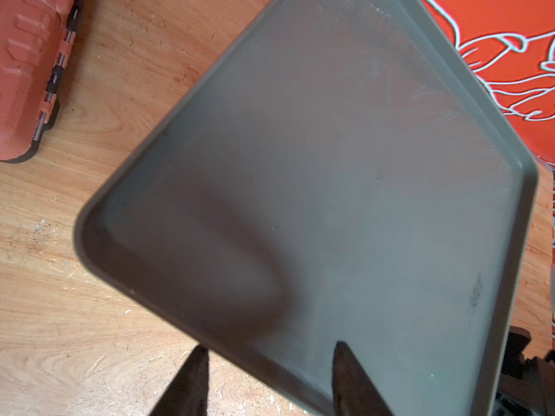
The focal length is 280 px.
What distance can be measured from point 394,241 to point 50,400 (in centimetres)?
30.0

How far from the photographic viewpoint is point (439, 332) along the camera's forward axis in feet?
0.505

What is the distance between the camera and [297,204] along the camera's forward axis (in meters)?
0.126

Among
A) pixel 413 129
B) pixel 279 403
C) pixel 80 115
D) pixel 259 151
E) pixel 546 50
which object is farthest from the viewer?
pixel 546 50

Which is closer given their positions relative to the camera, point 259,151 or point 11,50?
point 259,151

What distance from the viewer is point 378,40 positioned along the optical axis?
0.157 meters

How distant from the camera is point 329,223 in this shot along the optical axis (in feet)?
0.432

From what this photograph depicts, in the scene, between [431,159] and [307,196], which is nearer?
[307,196]

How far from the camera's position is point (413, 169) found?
15.9 centimetres

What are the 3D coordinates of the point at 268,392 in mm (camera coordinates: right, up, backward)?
(-11, -195, -318)

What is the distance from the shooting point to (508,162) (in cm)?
20.5

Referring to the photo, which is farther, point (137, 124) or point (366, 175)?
point (137, 124)

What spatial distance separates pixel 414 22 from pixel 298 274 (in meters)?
0.158

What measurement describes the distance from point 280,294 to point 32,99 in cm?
23.9

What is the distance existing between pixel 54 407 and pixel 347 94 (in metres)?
0.323

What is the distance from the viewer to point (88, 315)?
0.818 feet

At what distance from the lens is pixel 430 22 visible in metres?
0.167

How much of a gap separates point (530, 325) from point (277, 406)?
567 millimetres

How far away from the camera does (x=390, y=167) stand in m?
0.151

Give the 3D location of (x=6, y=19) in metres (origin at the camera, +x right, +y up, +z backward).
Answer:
(-0.201, 0.131, -0.196)

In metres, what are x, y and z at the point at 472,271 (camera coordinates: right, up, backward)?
(0.119, -0.036, -0.174)

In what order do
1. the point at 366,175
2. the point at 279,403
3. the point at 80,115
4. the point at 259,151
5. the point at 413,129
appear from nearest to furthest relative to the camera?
the point at 259,151 < the point at 366,175 < the point at 413,129 < the point at 80,115 < the point at 279,403

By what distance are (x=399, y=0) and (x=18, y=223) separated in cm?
32.9
